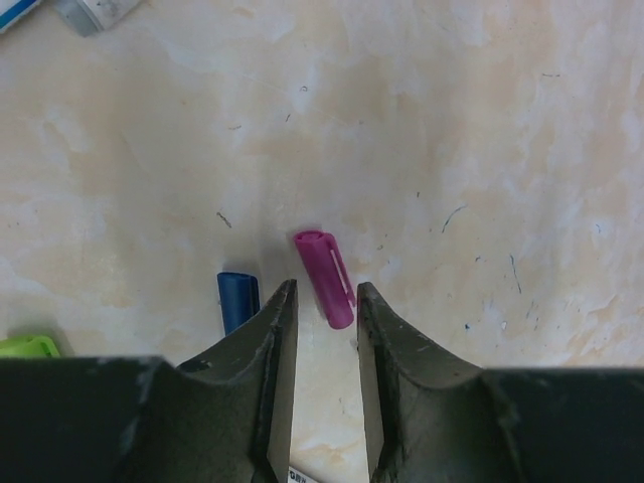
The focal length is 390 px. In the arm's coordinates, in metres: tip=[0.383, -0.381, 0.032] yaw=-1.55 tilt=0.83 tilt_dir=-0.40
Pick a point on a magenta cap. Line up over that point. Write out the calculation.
Magenta cap: pixel (316, 246)
Going straight down, the gripper lands at: (322, 288)
Offset right in the picture: about -0.004 m
Offset up in the picture: about 0.018 m
Picture right, in the arm's axes = (cos(yaw), sin(yaw)) = (cos(-1.55), sin(-1.55)) = (0.021, -1.000)
Picture up, in the arm's axes = (-sin(yaw), cos(yaw)) = (1.000, 0.021)
Move = offset right * picture right + offset up * picture up = -0.004 * (0.021, -1.000) + 0.018 * (1.000, 0.021) = (0.018, 0.004) m
Goal = tip + move = (0.383, -0.381) + (0.018, 0.004) = (0.401, -0.377) m
Length of the move = sqrt(0.018^2 + 0.004^2) = 0.018 m
Lined up already (within 0.02 m)? 0.018 < 0.02, so yes
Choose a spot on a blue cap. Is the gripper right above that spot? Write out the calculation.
Blue cap: pixel (237, 287)
Going straight down, the gripper lands at: (322, 288)
Offset right in the picture: about -0.034 m
Offset up in the picture: about 0.005 m
Picture right, in the arm's axes = (cos(yaw), sin(yaw)) = (cos(-1.55), sin(-1.55)) = (0.021, -1.000)
Picture up, in the arm's axes = (-sin(yaw), cos(yaw)) = (1.000, 0.021)
Move = offset right * picture right + offset up * picture up = -0.034 * (0.021, -1.000) + 0.005 * (1.000, 0.021) = (0.004, 0.034) m
Goal = tip + move = (0.383, -0.381) + (0.004, 0.034) = (0.387, -0.347) m
Length of the move = sqrt(0.004^2 + 0.034^2) = 0.034 m
Lined up (within 0.02 m)? 0.034 >= 0.02, so no
